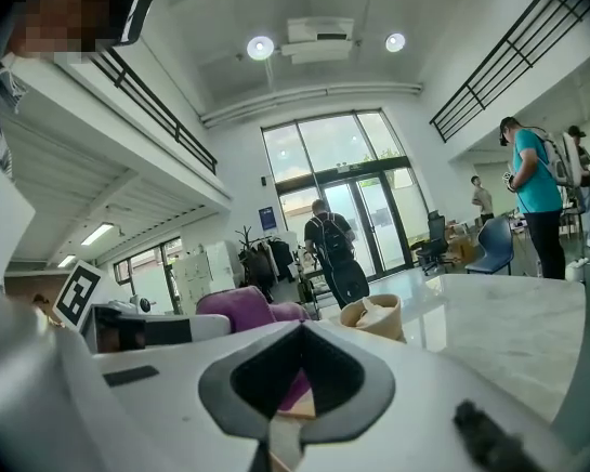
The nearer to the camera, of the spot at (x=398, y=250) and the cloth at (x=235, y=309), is the cloth at (x=235, y=309).
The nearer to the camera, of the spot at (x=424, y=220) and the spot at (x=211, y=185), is the spot at (x=211, y=185).
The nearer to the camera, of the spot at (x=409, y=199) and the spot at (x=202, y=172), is the spot at (x=202, y=172).
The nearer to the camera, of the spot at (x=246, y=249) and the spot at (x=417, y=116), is the spot at (x=246, y=249).
